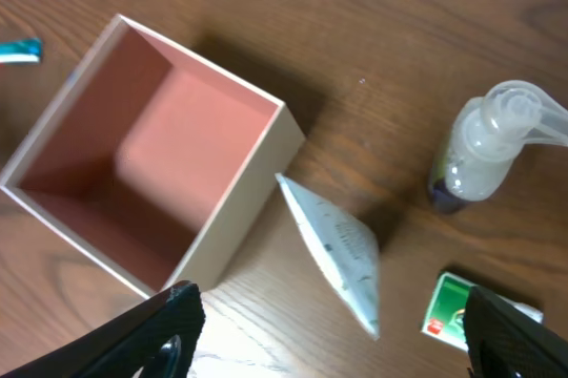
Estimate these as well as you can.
(1) Side offset from my fingertips to the bottle near (512, 119), in cm? Leave out the unit. Count right as positive.
Solution: 9.7
(2) What is the distance between the camera and the bottle near (512, 119), in cm? Leave out the unit.
Solution: 18.0
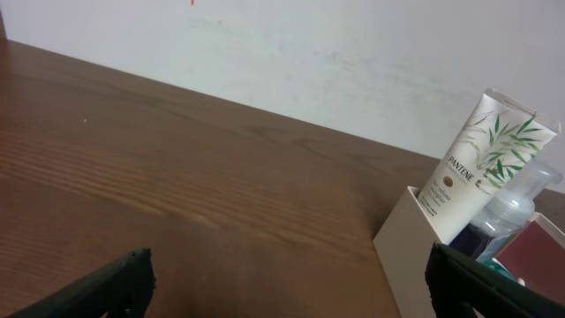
(3) Side offset from my fingertips to the bottle near (500, 219), in cm? Leave out the unit. Count right as positive.
Solution: 21.3
(4) What is the distance between the camera and the tube near (505, 135), in cm? Leave out the unit.
Solution: 23.2
